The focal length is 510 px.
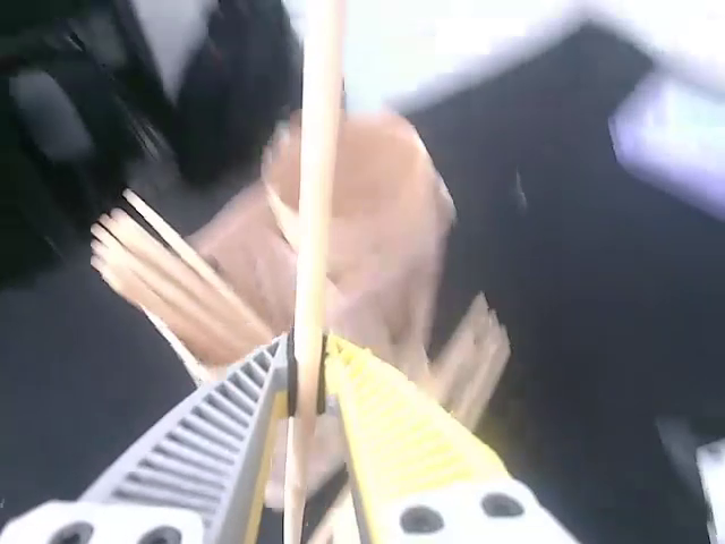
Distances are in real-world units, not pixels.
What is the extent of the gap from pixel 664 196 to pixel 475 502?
558 millimetres

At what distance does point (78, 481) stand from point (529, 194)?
0.475 m

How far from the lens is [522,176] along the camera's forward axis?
1.854 feet

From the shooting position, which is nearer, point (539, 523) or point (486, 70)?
point (539, 523)

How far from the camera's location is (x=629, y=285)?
1.491ft

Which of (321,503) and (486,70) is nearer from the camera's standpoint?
(321,503)

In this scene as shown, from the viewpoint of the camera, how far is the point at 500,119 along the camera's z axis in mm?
645

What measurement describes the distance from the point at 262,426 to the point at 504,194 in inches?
19.43

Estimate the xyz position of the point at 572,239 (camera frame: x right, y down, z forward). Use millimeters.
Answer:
(214, -24, 494)

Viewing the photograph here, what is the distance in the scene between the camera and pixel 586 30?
2.403 ft

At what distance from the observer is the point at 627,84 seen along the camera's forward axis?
2.202 feet

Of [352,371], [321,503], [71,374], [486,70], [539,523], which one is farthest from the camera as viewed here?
[486,70]

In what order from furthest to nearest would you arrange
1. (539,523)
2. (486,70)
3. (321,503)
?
(486,70) > (321,503) > (539,523)

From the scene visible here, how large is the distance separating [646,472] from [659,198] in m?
0.301

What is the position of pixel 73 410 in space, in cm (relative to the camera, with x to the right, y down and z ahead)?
(-20.9, 11.0, 39.1)

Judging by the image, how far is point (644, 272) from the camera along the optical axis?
18.27 inches

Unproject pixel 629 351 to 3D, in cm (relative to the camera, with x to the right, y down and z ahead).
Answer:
(22.1, 6.9, 40.9)

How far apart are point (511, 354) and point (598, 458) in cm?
9.4

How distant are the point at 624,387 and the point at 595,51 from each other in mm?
544

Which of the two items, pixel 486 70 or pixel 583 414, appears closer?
pixel 583 414

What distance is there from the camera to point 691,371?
39.6 centimetres

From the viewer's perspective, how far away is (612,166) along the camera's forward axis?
1.866 feet

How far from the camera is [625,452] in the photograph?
1.158ft
